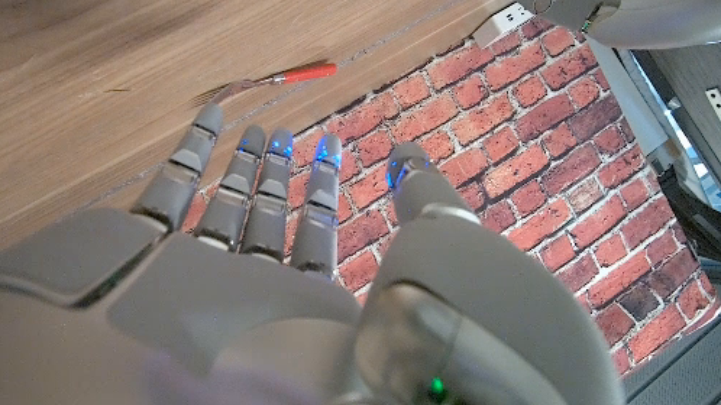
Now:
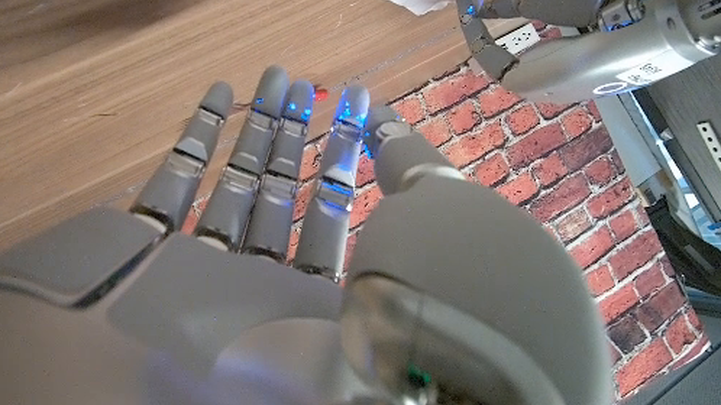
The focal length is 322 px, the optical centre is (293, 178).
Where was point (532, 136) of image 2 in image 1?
[540, 108]
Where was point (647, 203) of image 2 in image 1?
[656, 172]
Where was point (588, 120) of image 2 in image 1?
[596, 89]
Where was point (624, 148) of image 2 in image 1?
[632, 116]
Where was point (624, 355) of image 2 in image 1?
[637, 322]
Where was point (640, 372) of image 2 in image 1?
[654, 338]
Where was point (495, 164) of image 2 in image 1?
[504, 137]
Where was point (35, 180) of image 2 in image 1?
[51, 161]
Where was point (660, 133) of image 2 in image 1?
[668, 102]
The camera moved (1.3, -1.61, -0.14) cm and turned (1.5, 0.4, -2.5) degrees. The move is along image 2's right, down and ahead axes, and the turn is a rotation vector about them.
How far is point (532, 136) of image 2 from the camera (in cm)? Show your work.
Match in image 1: (540, 108)
Lens distortion: small
Corrected for the turn = (540, 108) rotated by (-1.5, -0.4, 2.5) degrees = (538, 128)
Disparity in y = 128 - 136 = -8 px, too small to triangulate
Depth: about 80.6 cm
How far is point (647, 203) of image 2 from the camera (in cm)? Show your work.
Match in image 1: (656, 172)
Lens distortion: small
Corrected for the turn = (656, 172) rotated by (-1.5, -0.4, 2.5) degrees = (651, 196)
Disparity in y = 196 - 203 = -7 px, too small to triangulate
Depth: about 162.5 cm
